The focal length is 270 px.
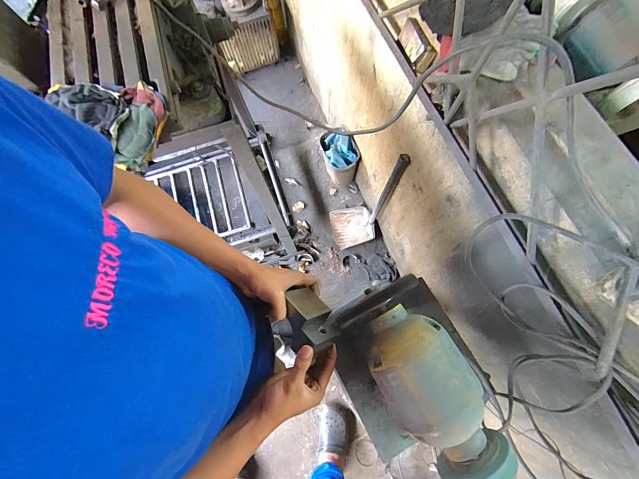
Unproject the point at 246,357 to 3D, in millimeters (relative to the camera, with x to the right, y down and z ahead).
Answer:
(-100, 161, 373)

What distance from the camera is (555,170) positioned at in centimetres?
46.1

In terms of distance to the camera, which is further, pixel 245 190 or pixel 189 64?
pixel 245 190

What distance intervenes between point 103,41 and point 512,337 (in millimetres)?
1128

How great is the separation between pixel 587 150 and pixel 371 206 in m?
0.96

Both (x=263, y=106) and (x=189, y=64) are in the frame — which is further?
(x=263, y=106)

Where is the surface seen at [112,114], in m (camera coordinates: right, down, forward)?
(-0.348, -0.211, 0.461)

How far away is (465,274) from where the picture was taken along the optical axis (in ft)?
2.63

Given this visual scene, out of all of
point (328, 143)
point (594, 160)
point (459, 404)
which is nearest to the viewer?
point (459, 404)

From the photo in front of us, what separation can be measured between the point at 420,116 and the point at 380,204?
1.499ft

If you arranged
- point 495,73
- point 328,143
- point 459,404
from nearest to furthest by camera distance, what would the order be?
point 459,404
point 495,73
point 328,143

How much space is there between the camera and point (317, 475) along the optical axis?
99.2 centimetres

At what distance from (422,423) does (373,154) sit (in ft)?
3.29

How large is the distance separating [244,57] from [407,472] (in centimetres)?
221.4

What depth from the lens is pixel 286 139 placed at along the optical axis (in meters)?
1.69

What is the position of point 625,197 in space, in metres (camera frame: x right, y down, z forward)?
(0.489, -0.067, 0.439)

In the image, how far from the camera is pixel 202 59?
25.77 inches

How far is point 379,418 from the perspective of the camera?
1.710 feet

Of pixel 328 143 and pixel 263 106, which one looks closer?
pixel 328 143

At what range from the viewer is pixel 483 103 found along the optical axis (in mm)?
525

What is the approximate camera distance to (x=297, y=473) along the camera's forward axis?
3.834 ft

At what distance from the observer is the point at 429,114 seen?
0.61 metres

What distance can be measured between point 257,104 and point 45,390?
1.69m
